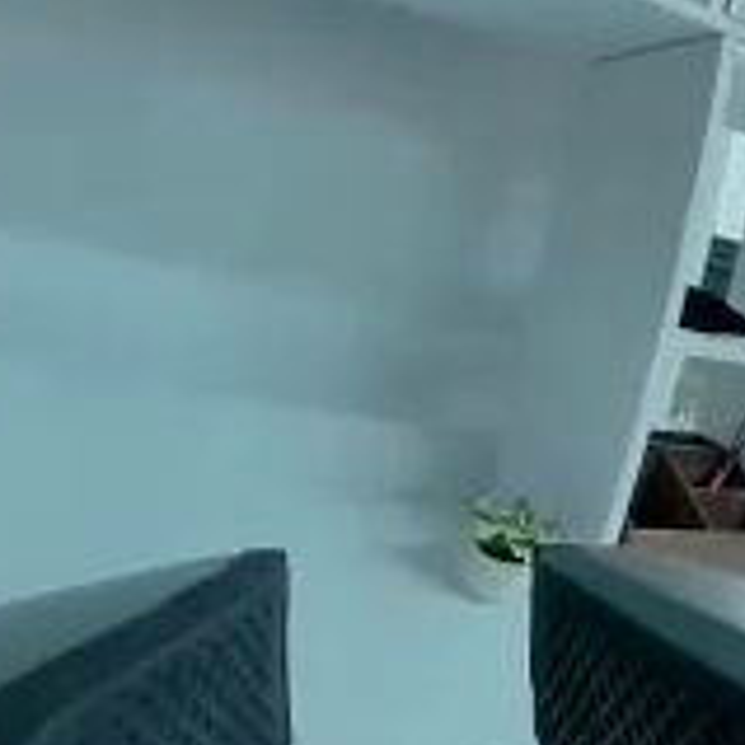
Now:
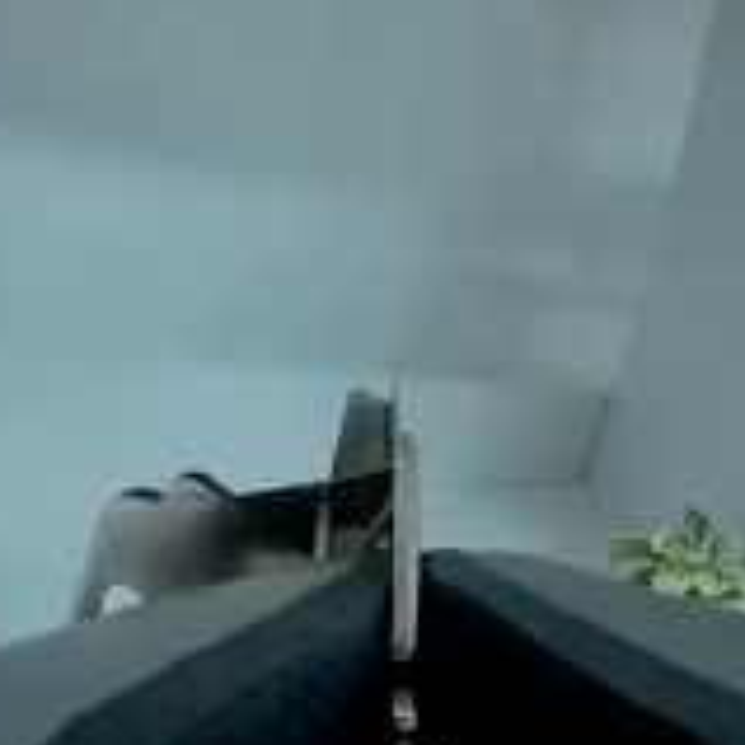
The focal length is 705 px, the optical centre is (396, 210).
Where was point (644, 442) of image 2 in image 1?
[504, 468]
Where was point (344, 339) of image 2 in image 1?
[295, 385]
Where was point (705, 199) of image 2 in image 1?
[543, 301]
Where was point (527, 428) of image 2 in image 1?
[426, 457]
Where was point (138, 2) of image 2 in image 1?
[177, 159]
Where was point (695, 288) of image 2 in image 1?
[534, 360]
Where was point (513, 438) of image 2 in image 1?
[415, 463]
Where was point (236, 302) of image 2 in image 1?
[231, 362]
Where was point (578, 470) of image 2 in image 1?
[465, 493]
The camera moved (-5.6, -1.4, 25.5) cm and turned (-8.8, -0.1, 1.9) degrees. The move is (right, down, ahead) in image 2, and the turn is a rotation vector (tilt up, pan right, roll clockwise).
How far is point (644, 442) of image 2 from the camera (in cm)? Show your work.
In image 1: (504, 468)
Lens distortion: too large to triangulate
Depth ≈ 47.2 cm
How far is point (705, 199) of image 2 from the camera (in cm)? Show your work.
In image 1: (543, 301)
Lens distortion: too large to triangulate
Depth ≈ 45.4 cm
